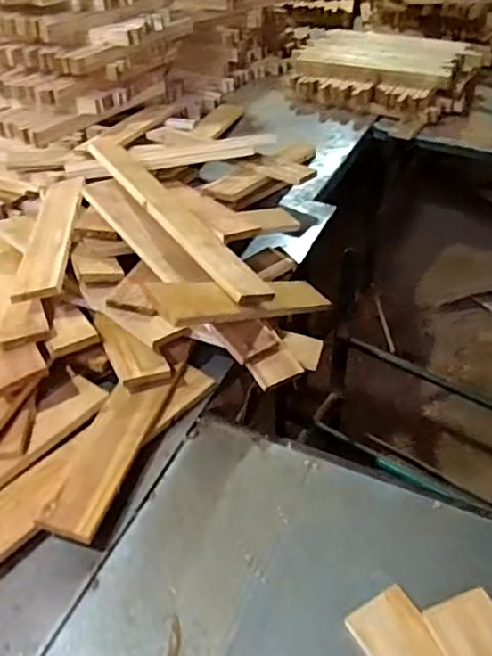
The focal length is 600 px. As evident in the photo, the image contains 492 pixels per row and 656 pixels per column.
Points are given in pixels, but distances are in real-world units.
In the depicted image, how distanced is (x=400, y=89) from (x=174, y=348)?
1272mm

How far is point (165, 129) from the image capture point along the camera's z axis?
1.72 metres

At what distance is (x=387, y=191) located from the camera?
2.21 m

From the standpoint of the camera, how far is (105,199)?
1152 mm

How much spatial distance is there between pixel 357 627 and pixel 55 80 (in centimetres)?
152.1

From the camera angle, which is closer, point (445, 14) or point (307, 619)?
point (307, 619)

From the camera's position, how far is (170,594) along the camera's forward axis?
74.4 cm

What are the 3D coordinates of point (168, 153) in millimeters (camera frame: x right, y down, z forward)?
(-200, -446, 1518)

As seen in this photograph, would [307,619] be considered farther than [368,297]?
No

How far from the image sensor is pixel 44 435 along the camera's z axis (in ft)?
2.86

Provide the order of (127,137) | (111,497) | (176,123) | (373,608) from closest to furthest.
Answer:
(373,608) < (111,497) < (127,137) < (176,123)

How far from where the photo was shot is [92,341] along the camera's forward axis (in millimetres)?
984

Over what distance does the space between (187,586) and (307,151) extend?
1250 millimetres

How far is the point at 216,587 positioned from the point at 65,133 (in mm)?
1316

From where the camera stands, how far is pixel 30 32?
157.9 cm

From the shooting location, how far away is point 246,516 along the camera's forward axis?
2.670 ft

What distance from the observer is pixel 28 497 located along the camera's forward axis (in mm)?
798

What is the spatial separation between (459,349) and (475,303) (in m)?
0.19

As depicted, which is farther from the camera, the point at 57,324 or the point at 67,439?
the point at 57,324

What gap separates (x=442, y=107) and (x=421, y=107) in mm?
120

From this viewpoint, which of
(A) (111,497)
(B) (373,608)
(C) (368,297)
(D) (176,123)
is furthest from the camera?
(C) (368,297)

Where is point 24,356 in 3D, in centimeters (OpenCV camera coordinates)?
(-34.2, 4.3, 92.1)

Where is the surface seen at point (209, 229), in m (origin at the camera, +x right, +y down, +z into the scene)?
(-0.068, -0.184, 1.112)
